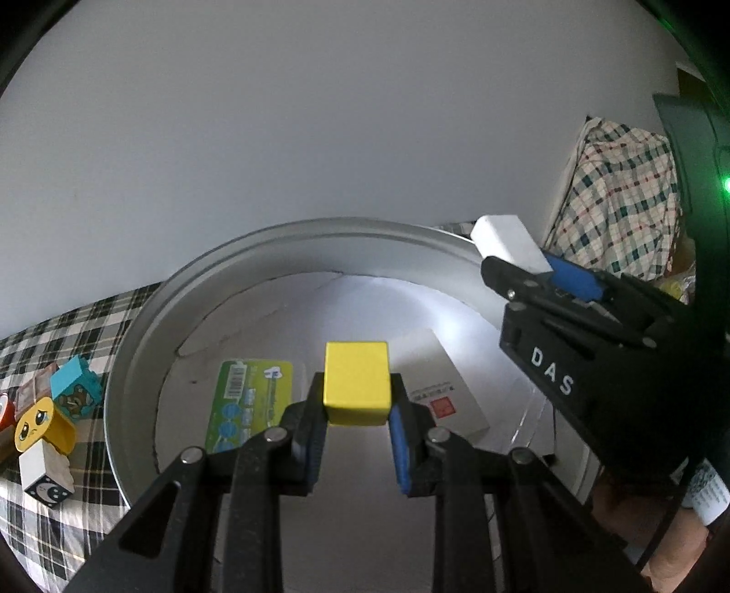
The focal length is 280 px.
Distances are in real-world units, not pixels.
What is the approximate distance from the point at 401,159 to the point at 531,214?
0.325m

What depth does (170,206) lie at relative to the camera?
241 mm

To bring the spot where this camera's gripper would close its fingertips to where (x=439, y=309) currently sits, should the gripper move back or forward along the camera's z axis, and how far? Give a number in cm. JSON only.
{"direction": "forward", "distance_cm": 9.8}

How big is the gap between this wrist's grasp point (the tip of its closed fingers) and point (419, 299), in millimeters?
132

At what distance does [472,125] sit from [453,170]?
7.7cm

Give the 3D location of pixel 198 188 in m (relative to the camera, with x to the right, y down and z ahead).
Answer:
(-0.170, -0.130, 0.245)

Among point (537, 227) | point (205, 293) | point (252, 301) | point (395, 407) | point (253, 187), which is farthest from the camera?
point (537, 227)

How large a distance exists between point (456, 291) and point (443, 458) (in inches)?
7.51

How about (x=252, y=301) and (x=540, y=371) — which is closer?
(x=540, y=371)

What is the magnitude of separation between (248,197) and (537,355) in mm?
300

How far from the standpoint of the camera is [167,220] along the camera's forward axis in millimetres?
249

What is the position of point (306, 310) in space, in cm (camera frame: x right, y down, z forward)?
(-4.1, 0.1, 22.9)

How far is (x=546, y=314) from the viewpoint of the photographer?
88 mm

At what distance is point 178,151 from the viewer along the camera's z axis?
0.210 m

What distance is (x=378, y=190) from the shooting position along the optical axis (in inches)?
12.91

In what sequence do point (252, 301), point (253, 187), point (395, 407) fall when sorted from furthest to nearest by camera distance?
point (253, 187) > point (252, 301) > point (395, 407)

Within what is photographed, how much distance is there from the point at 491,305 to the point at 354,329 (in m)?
0.114

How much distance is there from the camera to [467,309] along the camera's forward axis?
0.222m

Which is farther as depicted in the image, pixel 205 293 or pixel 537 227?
pixel 537 227

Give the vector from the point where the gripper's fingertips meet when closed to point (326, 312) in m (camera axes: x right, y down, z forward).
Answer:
(-0.024, -0.032, 0.099)

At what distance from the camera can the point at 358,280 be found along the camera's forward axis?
0.263 metres

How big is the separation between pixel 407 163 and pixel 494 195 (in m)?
0.183

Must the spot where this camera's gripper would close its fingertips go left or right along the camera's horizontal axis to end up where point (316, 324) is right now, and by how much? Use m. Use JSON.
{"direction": "left", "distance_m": 0.031}

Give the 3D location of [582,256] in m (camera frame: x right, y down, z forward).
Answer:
(0.465, -0.109, 0.425)

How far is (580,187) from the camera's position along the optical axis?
403 mm

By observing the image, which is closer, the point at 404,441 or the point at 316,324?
the point at 404,441

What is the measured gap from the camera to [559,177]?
41.7 cm
